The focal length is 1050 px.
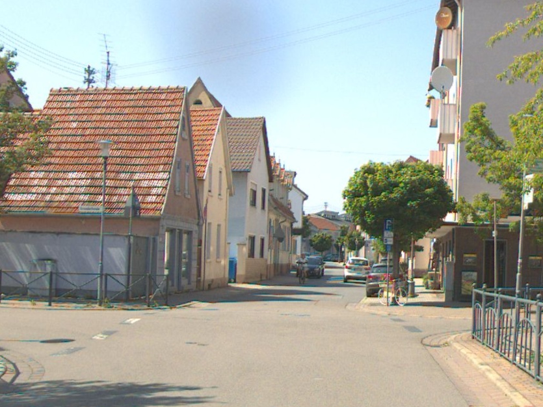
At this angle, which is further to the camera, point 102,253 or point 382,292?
point 382,292

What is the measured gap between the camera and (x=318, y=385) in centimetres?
1265

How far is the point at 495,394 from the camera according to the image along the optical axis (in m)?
11.7

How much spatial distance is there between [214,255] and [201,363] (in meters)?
32.6

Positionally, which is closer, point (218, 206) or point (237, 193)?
point (218, 206)

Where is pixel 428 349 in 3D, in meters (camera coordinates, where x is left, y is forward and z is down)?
(-2.79, 18.48, 2.48)

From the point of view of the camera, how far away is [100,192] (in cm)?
3958

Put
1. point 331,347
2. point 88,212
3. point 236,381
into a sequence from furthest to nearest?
point 88,212 > point 331,347 > point 236,381

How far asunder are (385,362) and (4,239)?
73.7 ft

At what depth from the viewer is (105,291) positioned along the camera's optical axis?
3411cm

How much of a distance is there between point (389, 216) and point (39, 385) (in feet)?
81.5

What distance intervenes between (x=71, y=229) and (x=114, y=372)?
25066 mm

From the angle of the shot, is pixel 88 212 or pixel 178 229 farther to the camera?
pixel 178 229

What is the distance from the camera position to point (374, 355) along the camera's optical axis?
55.2ft

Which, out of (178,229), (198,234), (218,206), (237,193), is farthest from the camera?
(237,193)

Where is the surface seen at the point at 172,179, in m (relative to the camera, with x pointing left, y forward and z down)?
(3.59, 39.36, -0.82)

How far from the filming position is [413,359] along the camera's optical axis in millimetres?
16224

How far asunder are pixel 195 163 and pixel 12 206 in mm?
7324

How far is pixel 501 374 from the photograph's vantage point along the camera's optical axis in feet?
43.5

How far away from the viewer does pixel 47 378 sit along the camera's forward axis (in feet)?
48.6

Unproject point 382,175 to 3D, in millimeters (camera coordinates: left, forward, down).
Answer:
(-3990, 37760, -987)

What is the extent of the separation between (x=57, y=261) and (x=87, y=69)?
3120 centimetres

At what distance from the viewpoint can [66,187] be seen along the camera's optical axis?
132ft
